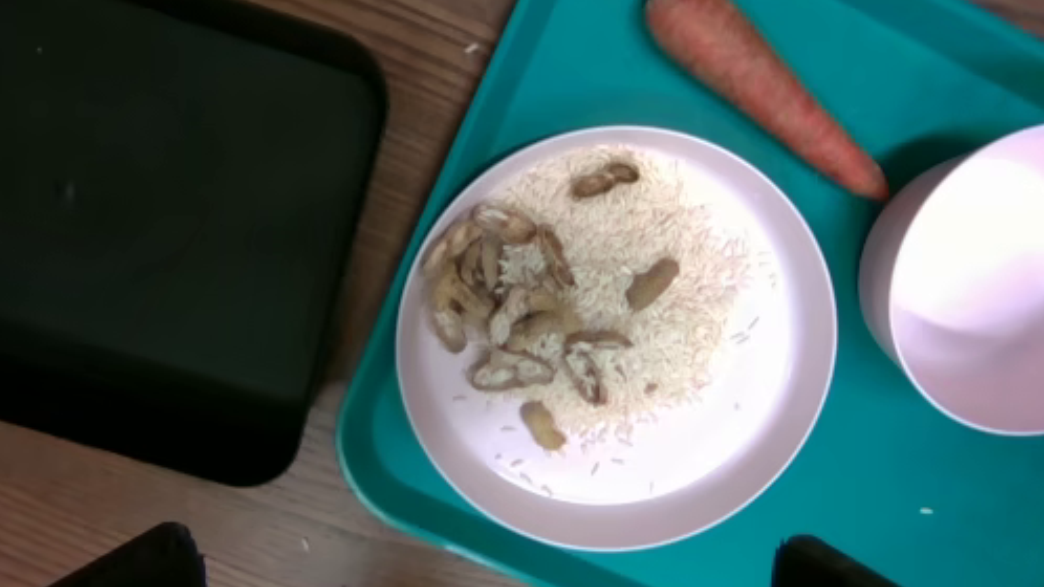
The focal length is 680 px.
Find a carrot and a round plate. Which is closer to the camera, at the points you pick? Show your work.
Carrot: at (703, 32), depth ≈ 25.5 cm
Round plate: at (627, 495), depth ≈ 32.0 cm
Compare the depths: 25.5 < 32.0
Closer to the camera: carrot
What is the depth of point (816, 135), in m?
0.270
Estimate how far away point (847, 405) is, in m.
0.315
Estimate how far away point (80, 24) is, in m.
0.279
